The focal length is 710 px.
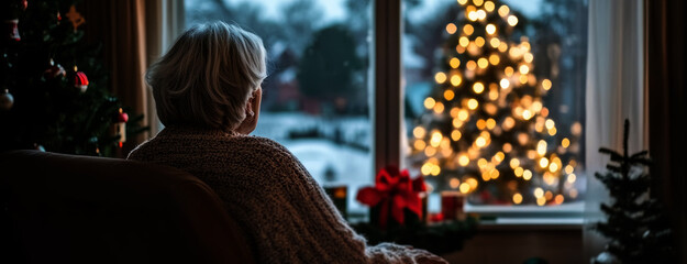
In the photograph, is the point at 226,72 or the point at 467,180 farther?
the point at 467,180

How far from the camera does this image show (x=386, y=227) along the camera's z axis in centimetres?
332

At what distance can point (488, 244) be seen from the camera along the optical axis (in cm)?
361

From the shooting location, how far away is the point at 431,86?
12.0 feet

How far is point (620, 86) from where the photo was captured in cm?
343

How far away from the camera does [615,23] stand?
11.2 feet

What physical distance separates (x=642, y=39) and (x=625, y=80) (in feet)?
0.69

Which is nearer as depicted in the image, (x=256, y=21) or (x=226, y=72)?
(x=226, y=72)

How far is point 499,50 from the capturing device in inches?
140

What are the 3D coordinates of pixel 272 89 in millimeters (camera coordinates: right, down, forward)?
(-370, -219, 3697)

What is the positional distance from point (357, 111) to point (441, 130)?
0.45m

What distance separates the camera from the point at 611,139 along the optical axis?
345cm

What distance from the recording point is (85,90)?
8.18ft

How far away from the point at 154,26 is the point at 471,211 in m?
1.84

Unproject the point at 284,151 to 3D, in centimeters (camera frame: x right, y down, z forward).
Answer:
(-12, 4, 147)

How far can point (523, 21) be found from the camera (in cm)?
363

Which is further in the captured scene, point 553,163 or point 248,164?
point 553,163

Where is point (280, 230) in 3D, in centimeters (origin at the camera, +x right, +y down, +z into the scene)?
(-12, 19, 141)

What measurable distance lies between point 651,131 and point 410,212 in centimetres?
123

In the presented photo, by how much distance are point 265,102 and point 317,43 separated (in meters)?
0.41

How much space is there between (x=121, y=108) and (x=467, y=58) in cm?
170
